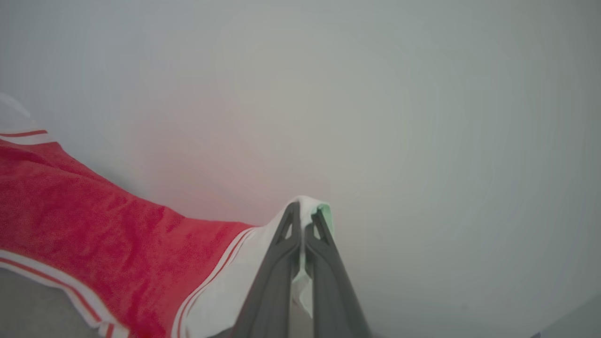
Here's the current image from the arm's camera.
From the camera, how far is the spot at (360, 38)? No need to be exact. Tell me briefly.
Answer: Maybe 191 mm.
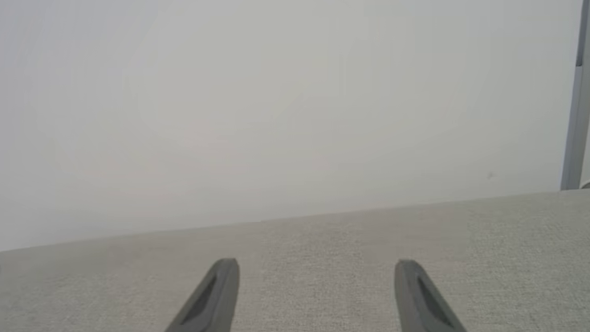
From the camera, how far is the spot at (181, 179)? No need to be exact. Tell me briefly.
Answer: Maybe 655 mm.
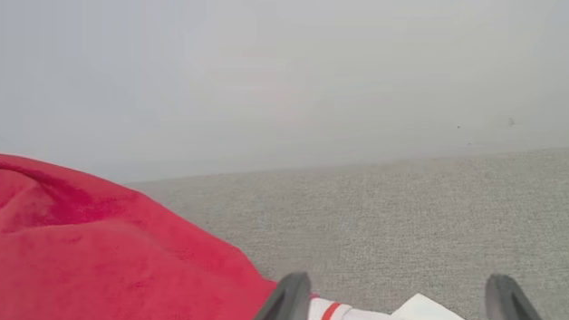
From the camera, how far is the spot at (149, 233)? No need to be exact. Tell me briefly.
Answer: Maybe 270 mm.
